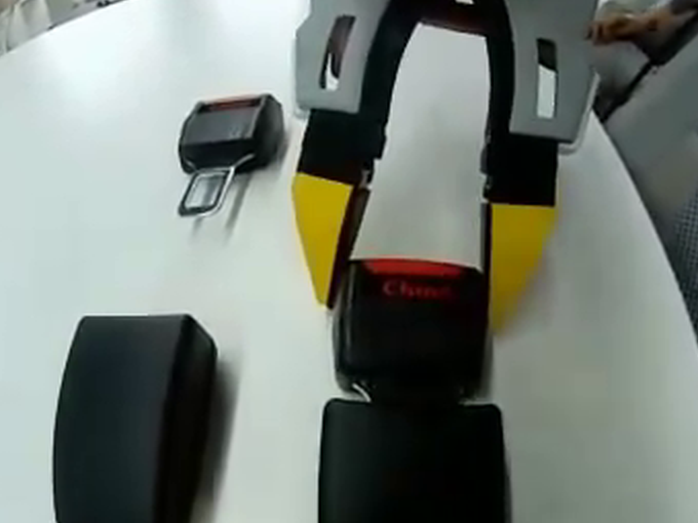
Taking point (536, 458) as the closer one, how much farther is point (267, 318)?
[1] 26 millimeters [2] 37 millimeters
=> 2
Taking point (302, 435) as the closer one, how much farther is point (625, 265)?
[1] 31 millimeters [2] 47 millimeters
=> 2
Taking point (249, 466) as the closer one, how much farther is point (81, 314)?
[1] 61 millimeters [2] 42 millimeters [3] 131 millimeters [4] 89 millimeters
=> 2
